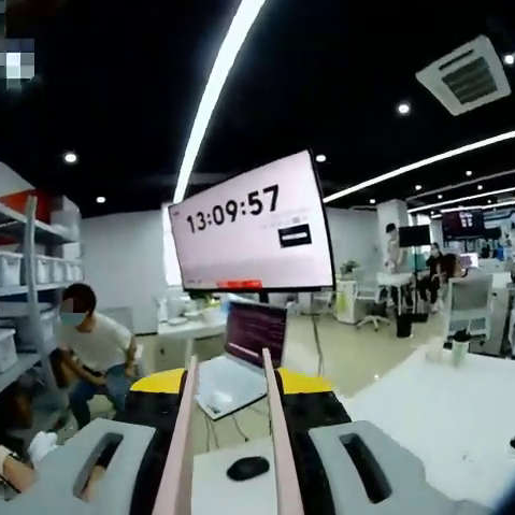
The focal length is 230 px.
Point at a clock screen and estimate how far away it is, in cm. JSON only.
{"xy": [249, 225], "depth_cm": 63.2}
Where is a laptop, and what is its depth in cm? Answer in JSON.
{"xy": [249, 334], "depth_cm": 77.4}
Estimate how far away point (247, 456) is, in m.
0.425
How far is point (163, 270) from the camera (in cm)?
419.8
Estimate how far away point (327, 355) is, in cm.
251.2
